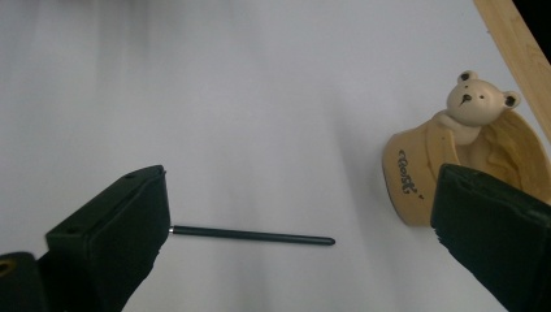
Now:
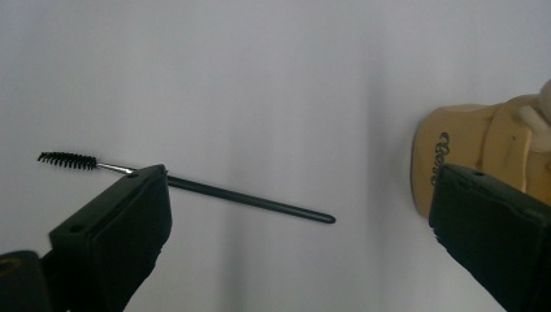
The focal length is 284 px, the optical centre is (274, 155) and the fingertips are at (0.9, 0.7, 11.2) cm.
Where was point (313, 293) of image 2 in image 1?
out of view
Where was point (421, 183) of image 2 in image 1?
[398, 196]
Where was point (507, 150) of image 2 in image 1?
[442, 148]
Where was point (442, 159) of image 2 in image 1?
[405, 169]
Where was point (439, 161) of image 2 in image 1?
[404, 172]
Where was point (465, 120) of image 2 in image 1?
[412, 136]
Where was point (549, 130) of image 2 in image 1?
[462, 127]
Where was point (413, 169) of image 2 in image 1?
[389, 186]
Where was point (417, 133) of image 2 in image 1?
[383, 157]
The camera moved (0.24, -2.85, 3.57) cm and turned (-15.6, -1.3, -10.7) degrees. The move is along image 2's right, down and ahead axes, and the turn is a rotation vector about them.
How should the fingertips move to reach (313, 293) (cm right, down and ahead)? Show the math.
Same point in image 1: out of view, so can't triangulate
Depth: about 17.9 cm
Right of the camera = (x - centre x) * depth / focal length = (313 - 274) * 17.9 / 284 = 2.5 cm
Down from the camera = (y - centre y) * depth / focal length = (293 - 155) * 17.9 / 284 = 8.7 cm
Offset = (right, down, depth) - fingertips = (2.5, 8.7, 17.9) - (0.9, 0.7, 11.2) = (1.6, 8.0, 6.7) cm
Would closing now pinch that exact spot? no
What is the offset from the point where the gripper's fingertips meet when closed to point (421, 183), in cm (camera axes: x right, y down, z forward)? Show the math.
Same point in image 1: (398, 196)
Lens distortion: small
With the camera's turn undone = (398, 196) rotated by (15.6, 1.3, 10.7) degrees = (402, 142)
Disparity in y = 142 - 183 = -41 px
Pixels from centre = 142 - 155 = -13 px
Depth = (focal length * move down - pixels from centre * move ahead) / disparity = (284 * (-2.85) - (-13) * 3.57) / (-41) = (-809.4 - (-46.41)) / (-41) = -762.99 / (-41) = 18.6 cm
Right of the camera = (x - centre x) * depth / focal length = (421 - 274) * 18.6 / 284 = 9.6 cm
Down from the camera = (y - centre y) * depth / focal length = (183 - 155) * 18.6 / 284 = 1.8 cm
Offset = (right, down, depth) - fingertips = (9.6, 1.8, 18.6) - (0.9, 0.7, 11.2) = (8.7, 1.1, 7.4) cm
Would closing now pinch that exact spot? no
